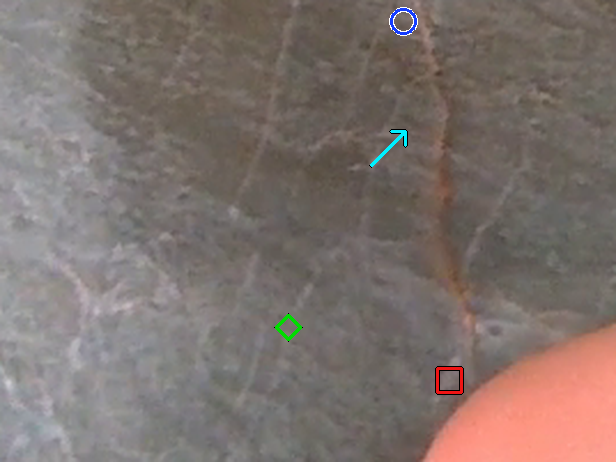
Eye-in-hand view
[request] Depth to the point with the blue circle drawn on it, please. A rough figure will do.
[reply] 8 cm
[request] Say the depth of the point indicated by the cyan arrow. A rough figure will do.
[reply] 8 cm
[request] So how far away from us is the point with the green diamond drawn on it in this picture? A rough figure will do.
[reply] 8 cm
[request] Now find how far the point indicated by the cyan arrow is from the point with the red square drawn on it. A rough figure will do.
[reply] 2 cm
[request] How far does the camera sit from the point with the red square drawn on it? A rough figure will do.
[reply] 7 cm
